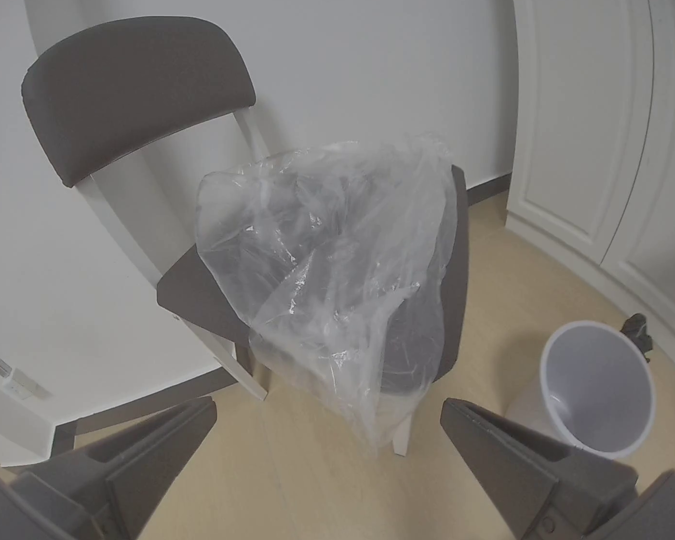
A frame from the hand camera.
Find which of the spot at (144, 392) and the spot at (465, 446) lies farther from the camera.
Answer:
spot at (144, 392)
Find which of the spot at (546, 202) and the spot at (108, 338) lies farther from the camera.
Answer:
spot at (546, 202)
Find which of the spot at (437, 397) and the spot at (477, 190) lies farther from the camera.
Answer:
spot at (477, 190)
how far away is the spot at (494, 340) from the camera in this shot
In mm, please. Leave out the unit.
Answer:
579
